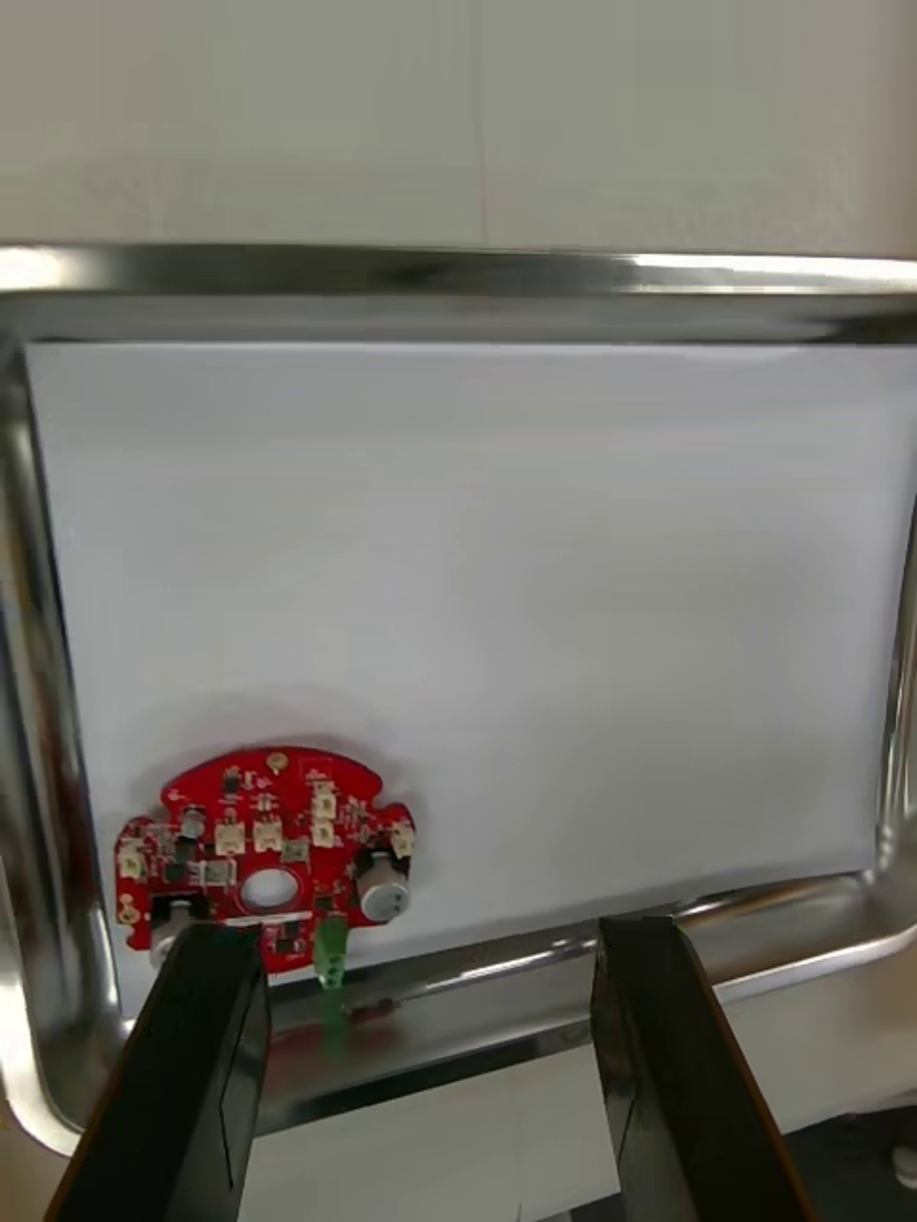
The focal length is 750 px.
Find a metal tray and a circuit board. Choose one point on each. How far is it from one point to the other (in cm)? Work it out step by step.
Metal tray: at (62, 1020), depth ~ 22.0 cm
Circuit board: at (323, 833), depth ~ 22.9 cm
Offset in the image plane ~ 9.3 cm
Depth offset = 22.9 - 22.0 = 0.9 cm
Distance = sqrt(offset in the image plane**2 + depth offset**2) = sqrt(9.3**2 + 0.9**2) = 9.3 cm
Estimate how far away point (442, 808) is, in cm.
25.7
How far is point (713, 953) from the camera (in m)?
0.28
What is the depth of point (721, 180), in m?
0.24
